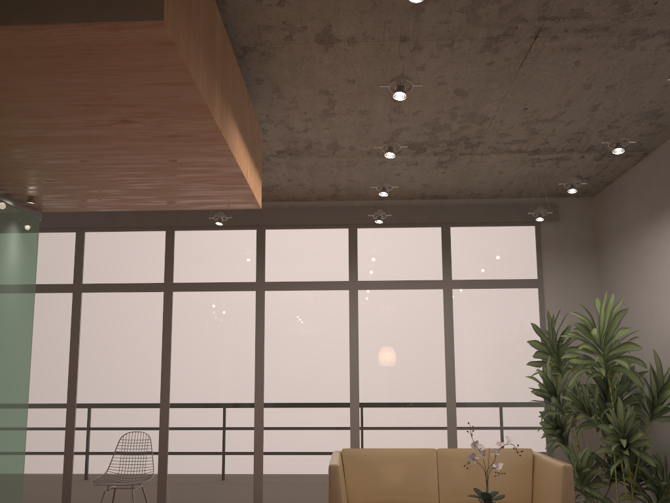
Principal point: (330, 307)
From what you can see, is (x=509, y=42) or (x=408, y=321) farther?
(x=408, y=321)

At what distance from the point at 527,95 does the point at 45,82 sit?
3132 millimetres

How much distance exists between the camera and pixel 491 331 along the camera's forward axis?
6182 mm

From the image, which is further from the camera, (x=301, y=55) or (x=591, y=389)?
(x=591, y=389)

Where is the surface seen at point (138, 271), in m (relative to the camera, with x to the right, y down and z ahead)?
(-2.13, -0.40, 6.41)

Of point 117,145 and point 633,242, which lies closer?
point 117,145

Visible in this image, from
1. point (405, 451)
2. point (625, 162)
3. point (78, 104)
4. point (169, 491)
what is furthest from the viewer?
point (169, 491)

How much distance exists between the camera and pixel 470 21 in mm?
3244

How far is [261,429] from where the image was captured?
20.1ft

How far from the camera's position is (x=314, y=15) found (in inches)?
125

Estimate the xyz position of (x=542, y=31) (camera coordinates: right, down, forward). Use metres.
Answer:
(1.22, -1.59, 3.33)

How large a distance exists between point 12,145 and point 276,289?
3.55 meters

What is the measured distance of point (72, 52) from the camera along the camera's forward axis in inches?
85.0

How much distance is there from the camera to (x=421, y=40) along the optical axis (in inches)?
135

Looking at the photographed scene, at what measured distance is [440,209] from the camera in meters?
6.33

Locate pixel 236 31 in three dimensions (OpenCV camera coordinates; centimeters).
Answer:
(-54, -159, 332)

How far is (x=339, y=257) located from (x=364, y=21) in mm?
3287

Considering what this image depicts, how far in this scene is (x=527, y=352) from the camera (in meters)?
6.14

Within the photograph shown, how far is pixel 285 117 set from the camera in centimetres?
440

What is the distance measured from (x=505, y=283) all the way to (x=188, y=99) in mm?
4524

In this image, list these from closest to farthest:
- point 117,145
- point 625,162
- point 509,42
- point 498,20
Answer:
1. point 117,145
2. point 498,20
3. point 509,42
4. point 625,162

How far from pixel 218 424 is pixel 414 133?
11.7 ft

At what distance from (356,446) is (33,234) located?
3678mm
